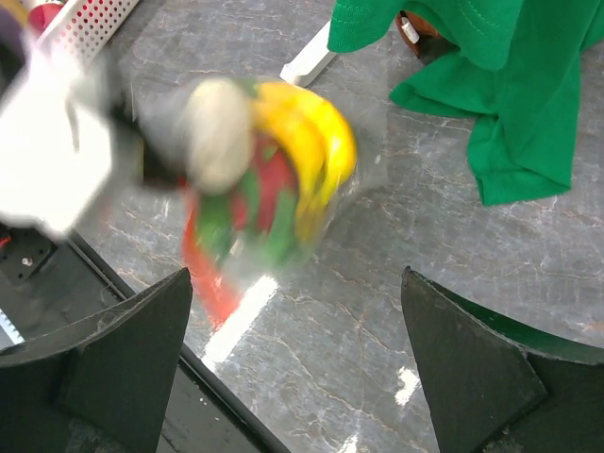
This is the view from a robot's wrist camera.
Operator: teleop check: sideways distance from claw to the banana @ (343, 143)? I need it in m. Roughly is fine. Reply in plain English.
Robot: Maybe 0.04 meters to the right.
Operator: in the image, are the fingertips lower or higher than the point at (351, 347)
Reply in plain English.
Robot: In the image, the fingertips appear higher than the point at (351, 347).
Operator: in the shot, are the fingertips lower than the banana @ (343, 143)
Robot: Yes.
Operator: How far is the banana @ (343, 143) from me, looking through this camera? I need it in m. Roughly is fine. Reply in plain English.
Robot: I'd estimate 0.35 meters.
